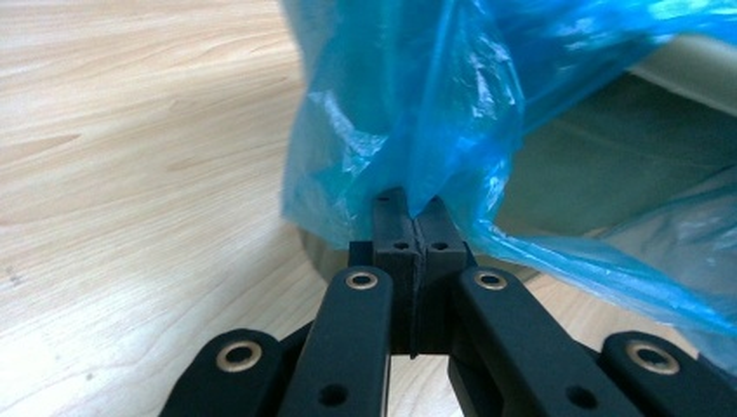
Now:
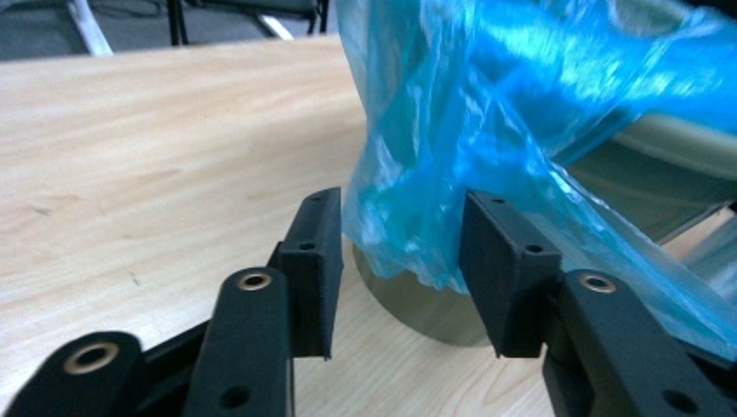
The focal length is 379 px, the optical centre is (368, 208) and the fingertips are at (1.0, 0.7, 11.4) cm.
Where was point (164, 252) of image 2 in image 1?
[55, 240]
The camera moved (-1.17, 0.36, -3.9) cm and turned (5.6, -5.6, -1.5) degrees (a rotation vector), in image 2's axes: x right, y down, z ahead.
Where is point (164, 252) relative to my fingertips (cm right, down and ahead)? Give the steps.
In image 1: (55, 240)
Lens distortion: small
Without the rotation = (55, 240) rotated by (-5.6, 5.6, 1.5) degrees = (109, 267)
Shift in x = 109 − 164 = -55 px
Pixels from centre = 109 − 368 = -259 px
Depth = (focal length × move right − pixels from centre × move ahead) / shift = (379 × (-1.17) − (-259) × (-3.9)) / (-55) = (-443.43 − 1010.1) / (-55) = -1453.53 / (-55) = 26.4 cm
Right of the camera ≈ -14.4 cm
Down from the camera ≈ 3.1 cm
Offset = (right, down, depth) − fingertips = (-14.4, 3.1, 26.4) − (1.0, 0.7, 11.4) = (-15.4, 2.4, 15.0) cm
Would the fingertips close on that exact spot? no
